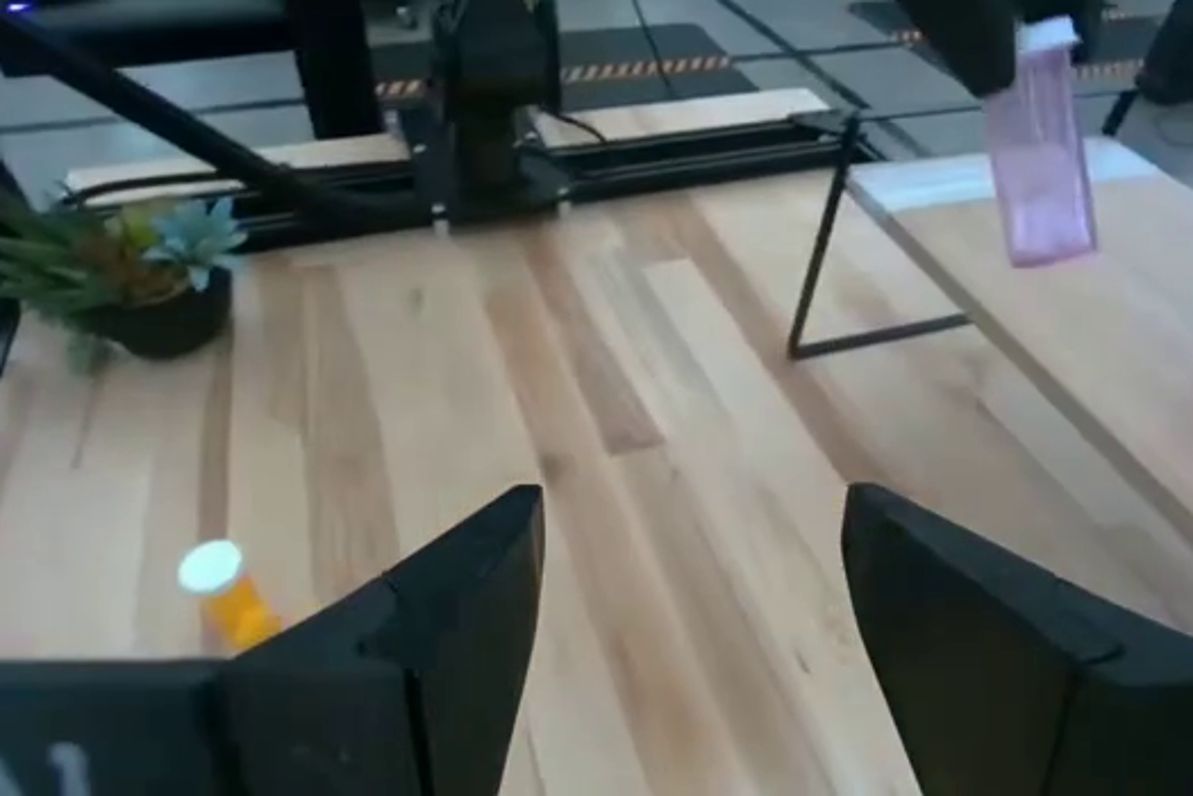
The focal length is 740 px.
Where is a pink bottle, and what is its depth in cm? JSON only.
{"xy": [1035, 137], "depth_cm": 20.0}
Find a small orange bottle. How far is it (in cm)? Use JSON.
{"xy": [217, 581], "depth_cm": 32.1}
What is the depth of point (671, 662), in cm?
36.7
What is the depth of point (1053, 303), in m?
0.349
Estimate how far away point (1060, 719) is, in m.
0.061
